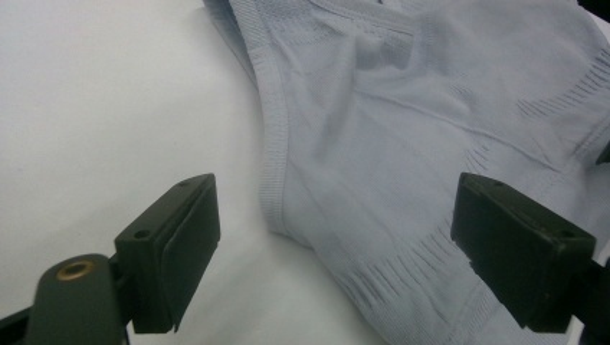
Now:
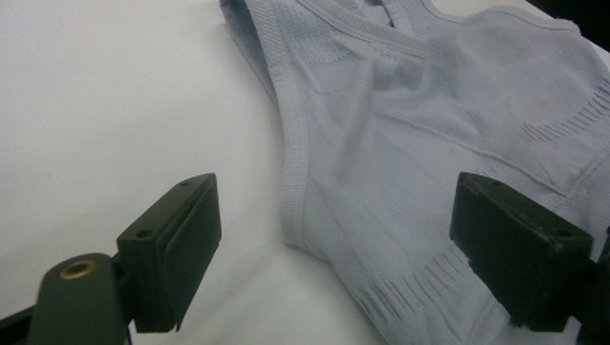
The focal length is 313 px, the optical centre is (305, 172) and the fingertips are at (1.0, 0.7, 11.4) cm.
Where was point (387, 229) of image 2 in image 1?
[373, 212]
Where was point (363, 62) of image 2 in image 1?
[345, 40]
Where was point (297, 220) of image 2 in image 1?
[277, 206]
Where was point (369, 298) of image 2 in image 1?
[352, 282]
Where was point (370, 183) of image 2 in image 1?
[355, 165]
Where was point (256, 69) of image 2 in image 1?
[237, 53]
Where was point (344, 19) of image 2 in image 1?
out of view
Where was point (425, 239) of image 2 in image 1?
[412, 221]
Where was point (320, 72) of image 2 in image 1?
[301, 52]
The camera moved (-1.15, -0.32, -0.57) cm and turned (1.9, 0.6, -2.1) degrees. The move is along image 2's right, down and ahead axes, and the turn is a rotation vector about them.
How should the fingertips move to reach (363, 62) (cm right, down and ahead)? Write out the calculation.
Same point in image 1: (345, 40)
Lens distortion: small
With the camera's turn undone = (345, 40) rotated by (-1.9, -0.6, 2.1) degrees = (346, 54)
Disparity in x = 346 - 363 = -17 px
Pixels from centre = 346 - 305 = 41 px
Depth = (focal length * move right - pixels from centre * move ahead) / disparity = (313 * (-1.15) - 41 * (-0.57)) / (-17) = (-359.95 - (-23.37)) / (-17) = -336.58 / (-17) = 19.8 cm
Right of the camera = (x - centre x) * depth / focal length = (363 - 305) * 19.8 / 313 = 3.7 cm
Down from the camera = (y - centre y) * depth / focal length = (62 - 172) * 19.8 / 313 = -7.0 cm
Offset = (right, down, depth) - fingertips = (3.7, -7.0, 19.8) - (1.0, 0.7, 11.4) = (2.7, -7.7, 8.4) cm
Between the fingers? no
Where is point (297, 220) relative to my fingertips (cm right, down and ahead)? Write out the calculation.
Same point in image 1: (277, 206)
Lens distortion: small
With the camera's turn undone = (277, 206) rotated by (-1.9, -0.6, 2.1) degrees = (272, 215)
Disparity in x = 272 - 297 = -25 px
Pixels from centre = 272 - 305 = -33 px
Depth = (focal length * move right - pixels from centre * move ahead) / disparity = (313 * (-1.15) - (-33) * (-0.57)) / (-25) = (-359.95 - 18.81) / (-25) = -378.76 / (-25) = 15.2 cm
Right of the camera = (x - centre x) * depth / focal length = (297 - 305) * 15.2 / 313 = -0.4 cm
Down from the camera = (y - centre y) * depth / focal length = (220 - 172) * 15.2 / 313 = 2.3 cm
Offset = (right, down, depth) - fingertips = (-0.4, 2.3, 15.2) - (1.0, 0.7, 11.4) = (-1.4, 1.6, 3.8) cm
Between the fingers? no
